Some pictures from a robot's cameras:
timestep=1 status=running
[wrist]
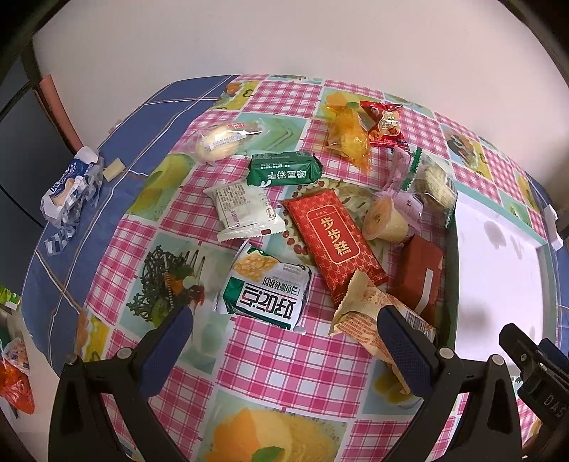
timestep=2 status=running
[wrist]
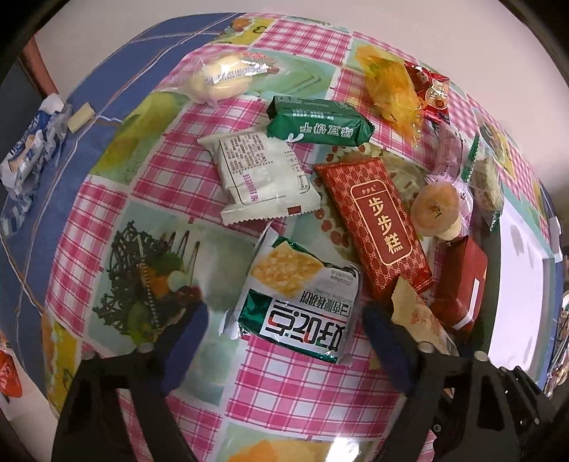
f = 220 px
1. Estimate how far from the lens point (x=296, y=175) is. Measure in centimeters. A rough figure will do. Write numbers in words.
Thirteen centimetres
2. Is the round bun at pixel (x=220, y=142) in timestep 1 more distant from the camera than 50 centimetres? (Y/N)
N
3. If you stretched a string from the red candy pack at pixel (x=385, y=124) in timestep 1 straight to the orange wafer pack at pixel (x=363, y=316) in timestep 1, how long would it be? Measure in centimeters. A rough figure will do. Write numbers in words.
Twenty-five centimetres
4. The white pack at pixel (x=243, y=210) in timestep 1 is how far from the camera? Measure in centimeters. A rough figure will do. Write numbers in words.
Twenty-one centimetres
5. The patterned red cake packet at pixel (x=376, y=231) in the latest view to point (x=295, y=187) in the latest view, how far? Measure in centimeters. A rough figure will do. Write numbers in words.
Six centimetres
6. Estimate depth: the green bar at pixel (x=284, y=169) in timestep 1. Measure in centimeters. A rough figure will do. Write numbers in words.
Twenty-one centimetres
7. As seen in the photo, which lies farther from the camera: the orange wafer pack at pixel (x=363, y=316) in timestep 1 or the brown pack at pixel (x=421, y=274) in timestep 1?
The brown pack
